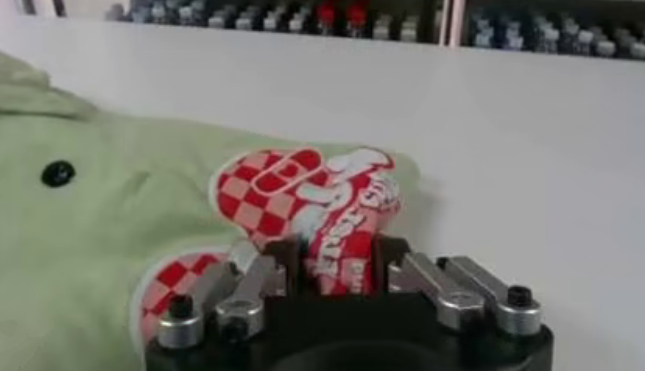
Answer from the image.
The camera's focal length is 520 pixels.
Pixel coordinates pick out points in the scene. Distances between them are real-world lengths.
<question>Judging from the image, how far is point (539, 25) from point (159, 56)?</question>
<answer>1140 mm.</answer>
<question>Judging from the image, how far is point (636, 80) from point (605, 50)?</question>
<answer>968 mm.</answer>
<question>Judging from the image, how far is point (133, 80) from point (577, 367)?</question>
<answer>350 mm.</answer>
